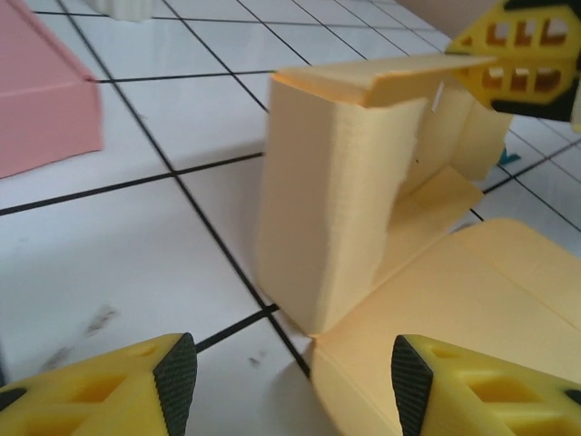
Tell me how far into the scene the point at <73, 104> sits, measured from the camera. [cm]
17.8 centimetres
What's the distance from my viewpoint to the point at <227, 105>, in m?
0.276 metres
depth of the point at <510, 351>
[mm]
194 millimetres
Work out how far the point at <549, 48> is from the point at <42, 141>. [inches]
9.3 inches
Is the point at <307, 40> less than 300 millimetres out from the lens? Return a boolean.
false
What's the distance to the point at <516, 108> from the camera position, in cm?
17.0 centimetres
